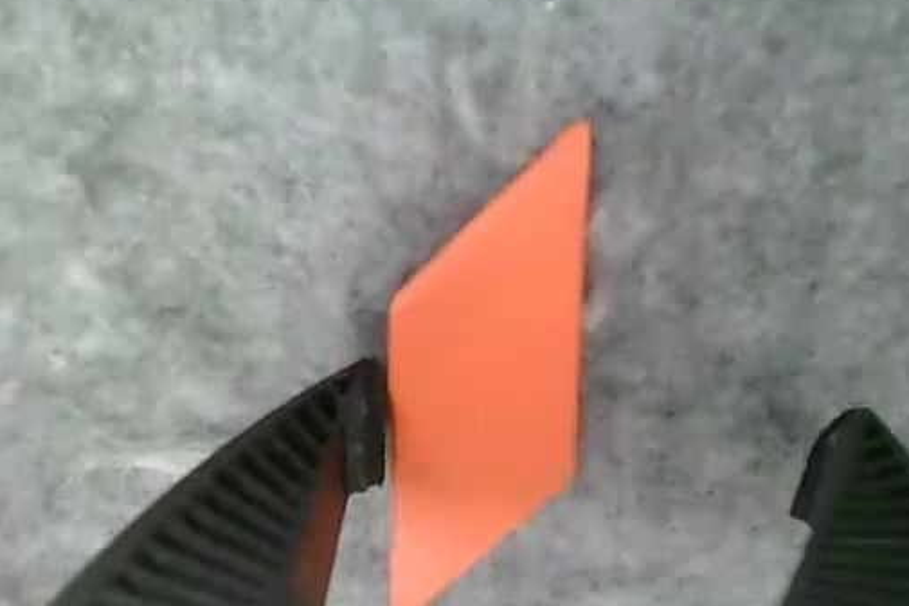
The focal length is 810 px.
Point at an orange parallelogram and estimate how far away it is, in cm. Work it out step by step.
Position in the image: (495, 369)
Opposite edges: (387, 367), (580, 376)
Apparent size = sqrt((580 - 387)^2 + (376 - 367)^2) = 193 px
Actual size: about 2.7 cm
Distance = focal length * actual size / apparent size = 810 * 2.7 / 193 = 11.3 cm
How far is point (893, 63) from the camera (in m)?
0.108
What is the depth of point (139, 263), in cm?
11.3
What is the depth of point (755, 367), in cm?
12.0
